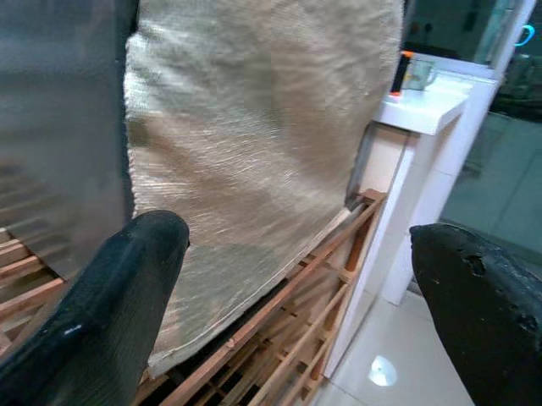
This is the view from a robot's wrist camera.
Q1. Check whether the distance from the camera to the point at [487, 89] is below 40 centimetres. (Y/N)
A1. N

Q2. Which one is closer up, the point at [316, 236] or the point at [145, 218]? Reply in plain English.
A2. The point at [145, 218] is nearer.

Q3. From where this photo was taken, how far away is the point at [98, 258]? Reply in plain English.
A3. Somewhere near 6.8 centimetres.

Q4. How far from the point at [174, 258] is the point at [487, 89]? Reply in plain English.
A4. Just about 104.6 centimetres.

